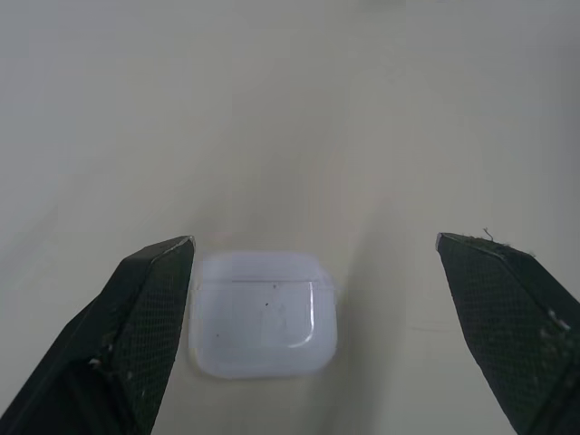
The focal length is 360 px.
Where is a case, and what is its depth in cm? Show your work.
Position in the image: (265, 313)
Endpoints: (262, 252), (262, 376)
Span in pixels = 376 − 252 = 124 px
Real span ≈ 4.8 cm
Depth = focal length × real span / span in pixels = 360 × 4.8 / 124 = 13.9 cm
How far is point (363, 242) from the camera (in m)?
0.163
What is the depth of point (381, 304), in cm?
15.0
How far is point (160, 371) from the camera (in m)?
0.075
